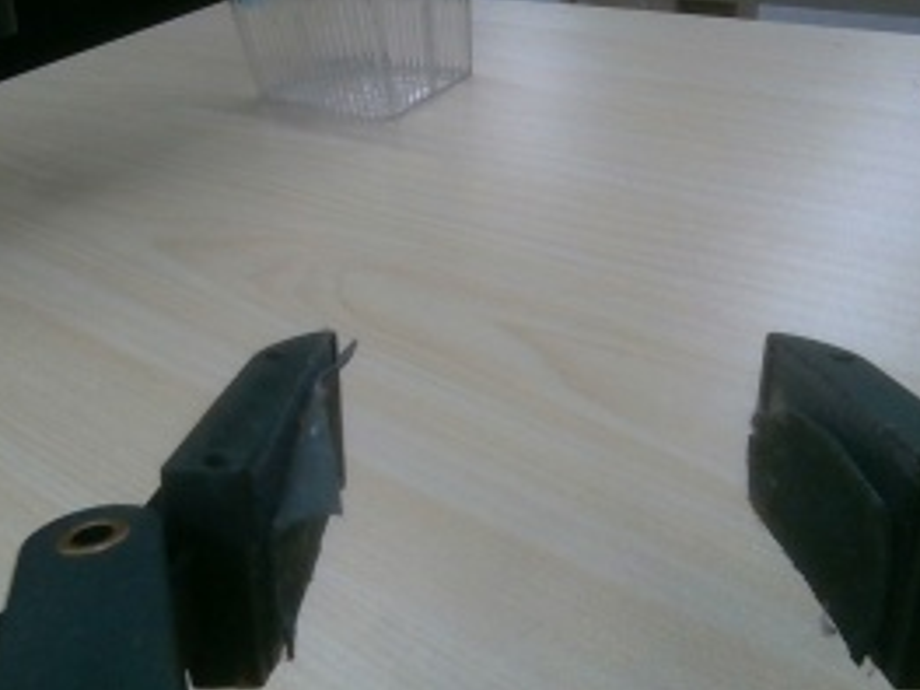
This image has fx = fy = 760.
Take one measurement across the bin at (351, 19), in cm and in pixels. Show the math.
Real size ≈ 12.4 cm
Edges: (236, 15), (470, 15)
Size in pixels = 470 − 236 = 234 px
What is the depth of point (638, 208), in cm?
30.2
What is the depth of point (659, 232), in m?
0.287
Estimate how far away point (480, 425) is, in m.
0.215
